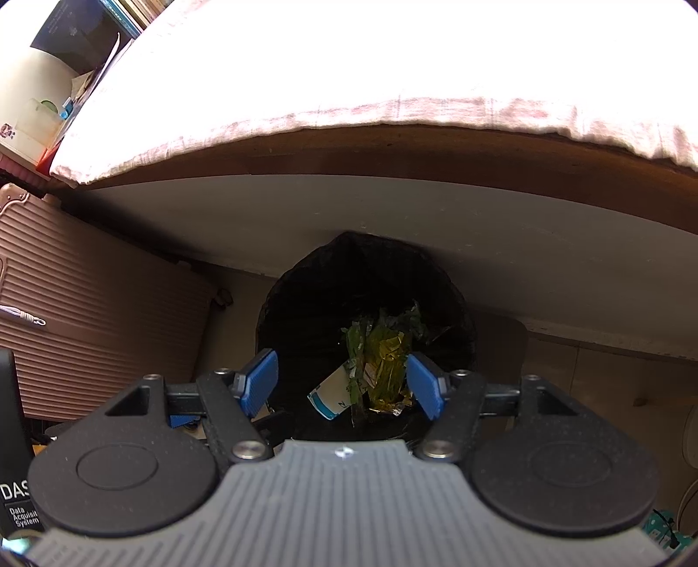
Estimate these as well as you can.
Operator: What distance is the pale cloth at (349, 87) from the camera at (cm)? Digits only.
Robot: 15
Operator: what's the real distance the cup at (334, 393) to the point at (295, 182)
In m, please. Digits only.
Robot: 0.33
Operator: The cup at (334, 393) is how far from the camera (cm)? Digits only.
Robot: 49
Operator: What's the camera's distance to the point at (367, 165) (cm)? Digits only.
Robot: 19
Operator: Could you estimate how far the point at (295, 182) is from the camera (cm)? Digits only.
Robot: 30
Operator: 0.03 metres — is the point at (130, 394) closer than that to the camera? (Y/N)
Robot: N
